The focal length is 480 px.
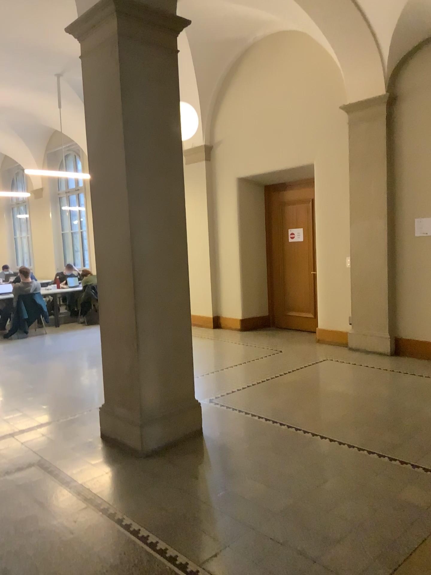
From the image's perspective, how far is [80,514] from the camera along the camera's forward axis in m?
2.88

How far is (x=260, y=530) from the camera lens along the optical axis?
8.60 ft

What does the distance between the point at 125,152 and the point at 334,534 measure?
2.74m

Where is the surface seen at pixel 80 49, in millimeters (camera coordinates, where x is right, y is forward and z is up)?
(-1041, 3738, 1803)

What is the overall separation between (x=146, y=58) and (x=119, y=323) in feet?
6.47

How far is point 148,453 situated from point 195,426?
0.47 m

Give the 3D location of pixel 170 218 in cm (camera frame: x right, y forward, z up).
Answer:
(-34, 369, 49)

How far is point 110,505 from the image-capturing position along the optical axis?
2957 millimetres

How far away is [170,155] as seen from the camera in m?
3.67

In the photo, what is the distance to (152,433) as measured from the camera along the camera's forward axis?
3623 mm

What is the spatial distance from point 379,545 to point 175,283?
86.1 inches

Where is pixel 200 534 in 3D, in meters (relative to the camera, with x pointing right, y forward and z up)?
(-0.08, 2.60, -1.37)

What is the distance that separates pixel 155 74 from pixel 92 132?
65 cm

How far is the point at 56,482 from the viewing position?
330 centimetres

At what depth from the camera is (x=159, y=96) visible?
3.61 metres

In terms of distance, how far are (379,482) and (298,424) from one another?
1.09 meters

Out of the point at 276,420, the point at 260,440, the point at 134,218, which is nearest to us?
the point at 134,218

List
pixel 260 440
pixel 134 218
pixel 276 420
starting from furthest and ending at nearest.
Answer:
1. pixel 276 420
2. pixel 260 440
3. pixel 134 218

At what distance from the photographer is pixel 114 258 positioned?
359cm

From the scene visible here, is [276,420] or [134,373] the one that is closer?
[134,373]

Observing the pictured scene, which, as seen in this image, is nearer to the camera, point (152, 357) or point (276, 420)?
point (152, 357)

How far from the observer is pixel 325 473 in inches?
126
